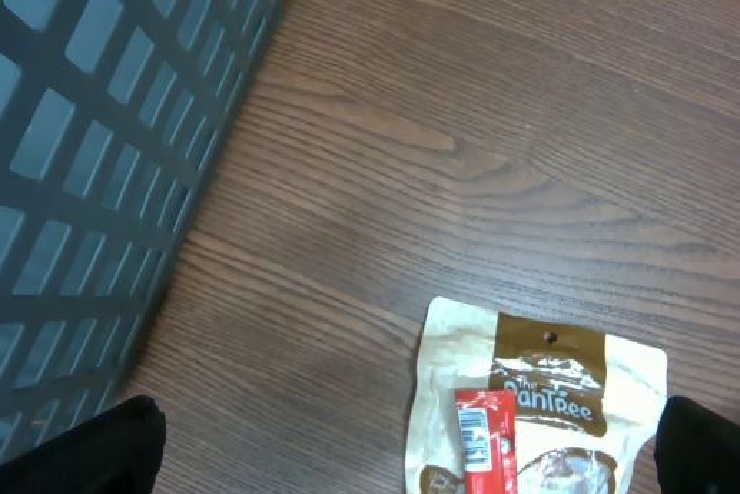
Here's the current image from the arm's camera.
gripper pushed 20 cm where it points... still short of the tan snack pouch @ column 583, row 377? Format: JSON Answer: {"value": false}
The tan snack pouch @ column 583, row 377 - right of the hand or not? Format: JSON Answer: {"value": true}
